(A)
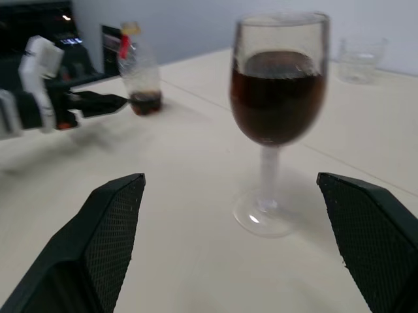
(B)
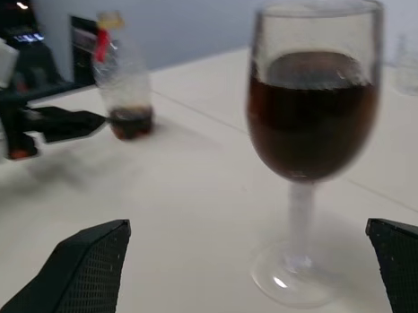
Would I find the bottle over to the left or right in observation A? Left
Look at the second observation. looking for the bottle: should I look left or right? Left
